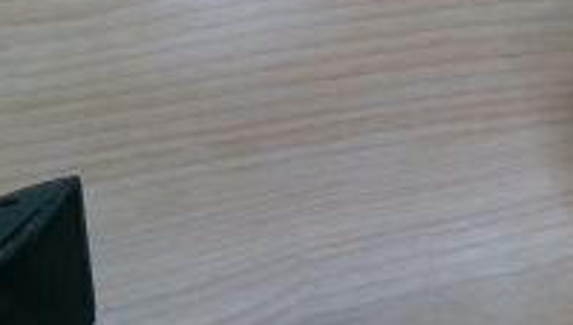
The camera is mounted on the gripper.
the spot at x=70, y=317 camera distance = 86 mm
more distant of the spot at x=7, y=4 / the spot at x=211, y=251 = The spot at x=7, y=4
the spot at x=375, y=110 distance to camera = 170 mm
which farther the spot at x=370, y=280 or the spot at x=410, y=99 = The spot at x=410, y=99
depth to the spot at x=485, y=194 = 159 mm
